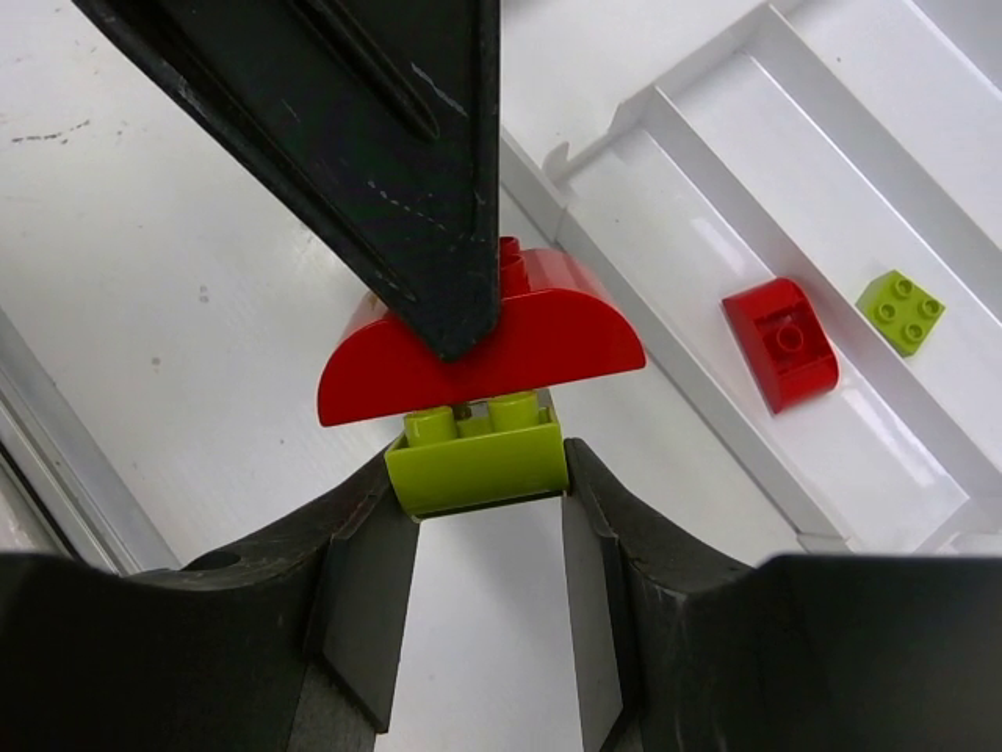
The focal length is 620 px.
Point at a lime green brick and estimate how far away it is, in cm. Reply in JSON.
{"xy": [902, 312], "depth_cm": 30.2}
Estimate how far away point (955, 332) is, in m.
0.32
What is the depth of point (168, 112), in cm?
32.8
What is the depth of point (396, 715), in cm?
27.9
